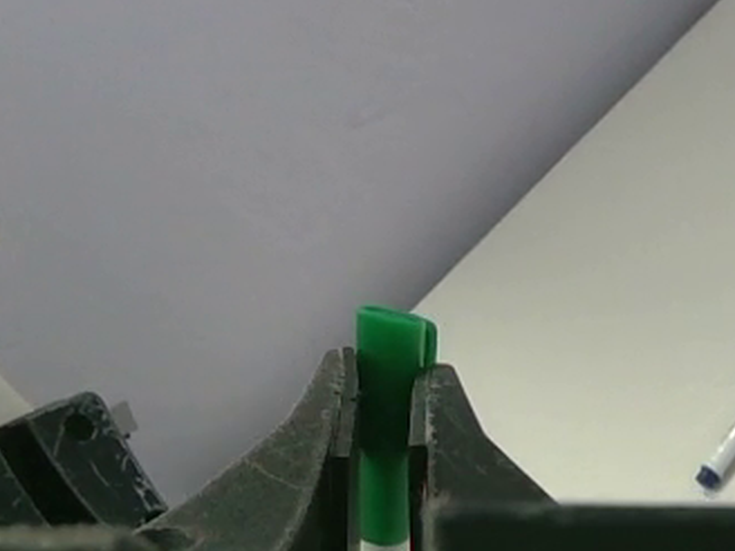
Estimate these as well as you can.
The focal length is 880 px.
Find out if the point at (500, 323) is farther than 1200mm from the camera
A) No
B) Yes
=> A) No
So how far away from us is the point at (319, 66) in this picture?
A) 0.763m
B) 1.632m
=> A) 0.763m
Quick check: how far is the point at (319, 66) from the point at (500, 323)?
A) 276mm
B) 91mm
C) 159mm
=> A) 276mm
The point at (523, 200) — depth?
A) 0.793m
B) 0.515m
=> A) 0.793m
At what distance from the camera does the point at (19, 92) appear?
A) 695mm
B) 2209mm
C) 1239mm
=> A) 695mm
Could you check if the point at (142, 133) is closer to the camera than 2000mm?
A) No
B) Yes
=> B) Yes
